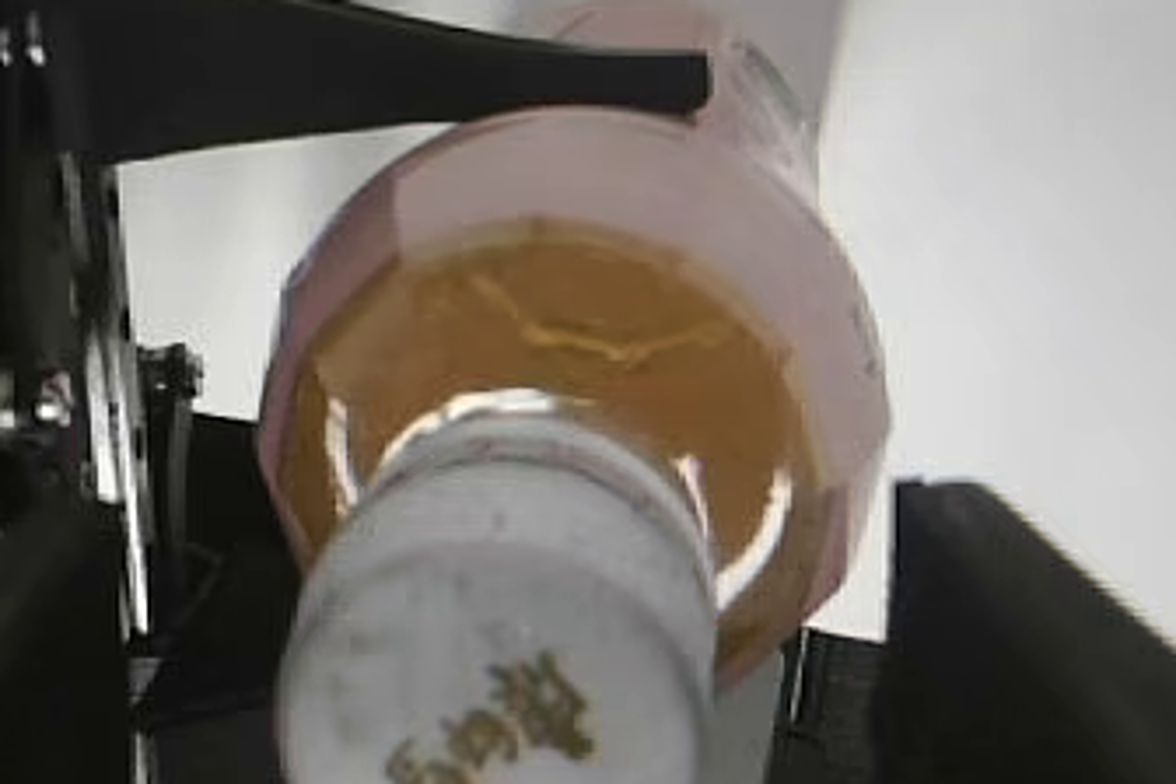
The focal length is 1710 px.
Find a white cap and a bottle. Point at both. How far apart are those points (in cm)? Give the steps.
White cap: pixel (498, 659), depth ≈ 11.4 cm
Bottle: pixel (575, 414), depth ≈ 13.7 cm
Difference in the image plane ≈ 1.5 cm
Depth difference = 13.7 - 11.4 = 2.3 cm
Straight-line distance = sqrt(difference in the image plane^2 + depth difference^2) = sqrt(1.5^2 + 2.3^2) = 2.7 cm
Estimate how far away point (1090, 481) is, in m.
0.333
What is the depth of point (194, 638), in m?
0.209
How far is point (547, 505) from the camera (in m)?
0.117
